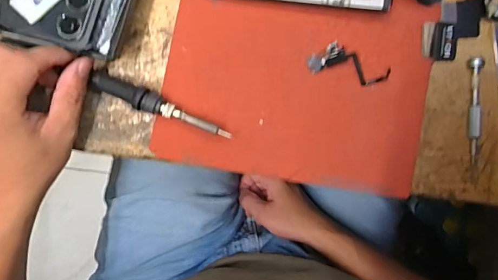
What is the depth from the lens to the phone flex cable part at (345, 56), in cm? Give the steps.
Opposite edges: (311, 55), (390, 75)
Real size across the view ≈ 7.9 cm
Size in pixels = √((390 − 311)² + (75 − 55)²) = 81 px
Focal length ≈ 380 px
Depth = focal length × real size / size in pixels = 380 × 7.9 / 81 = 37.1 cm
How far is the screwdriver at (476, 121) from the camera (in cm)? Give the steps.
Opposite edges: (476, 56), (475, 171)
Real size across the view ≈ 11.9 cm
Size in pixels = √((476 − 475)² + (171 − 56)²) = 115 px
Depth = focal length × real size / size in pixels = 380 × 11.9 / 115 = 39.3 cm
